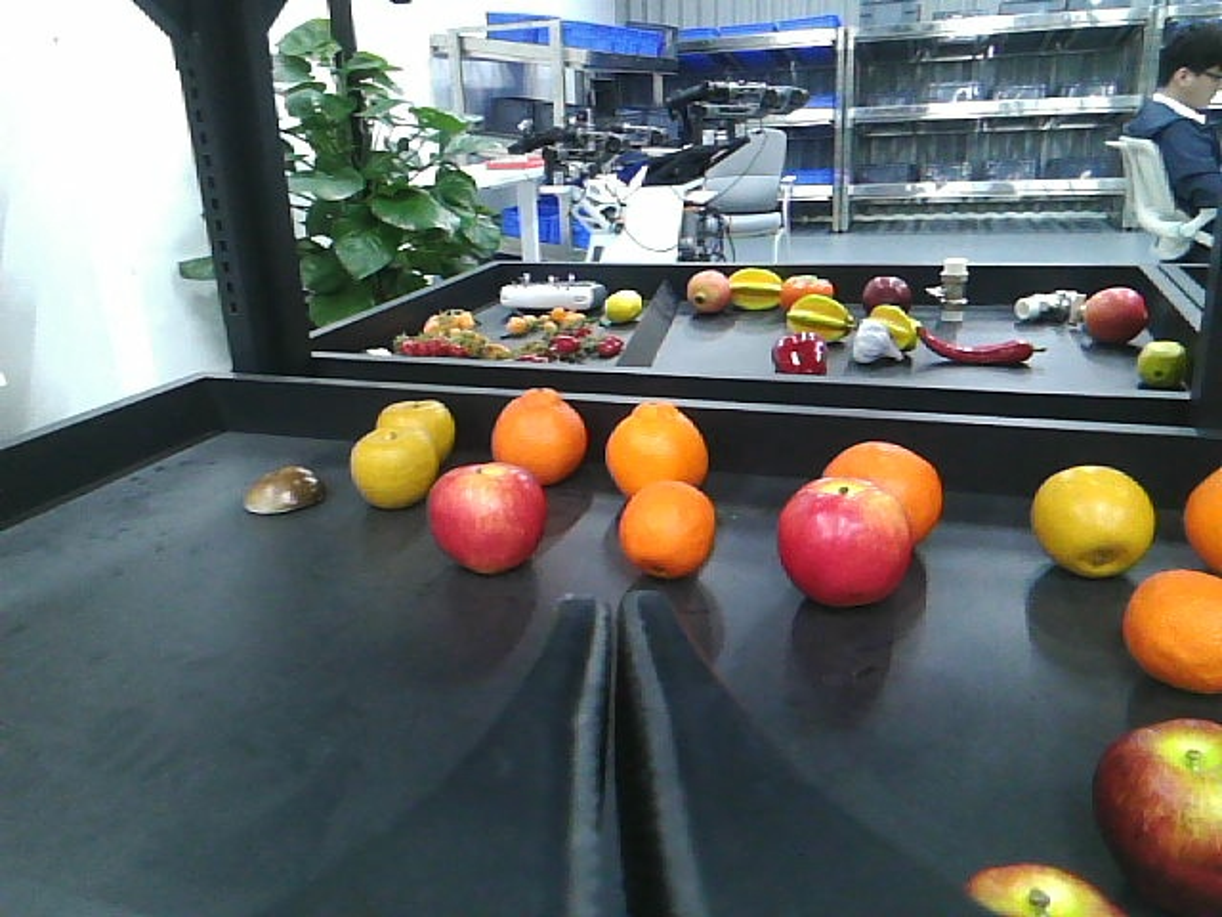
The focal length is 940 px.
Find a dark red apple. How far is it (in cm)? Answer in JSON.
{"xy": [842, 533], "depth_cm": 65.9}
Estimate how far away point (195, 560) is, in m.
0.814
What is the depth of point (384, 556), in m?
0.811
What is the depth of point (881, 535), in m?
0.660
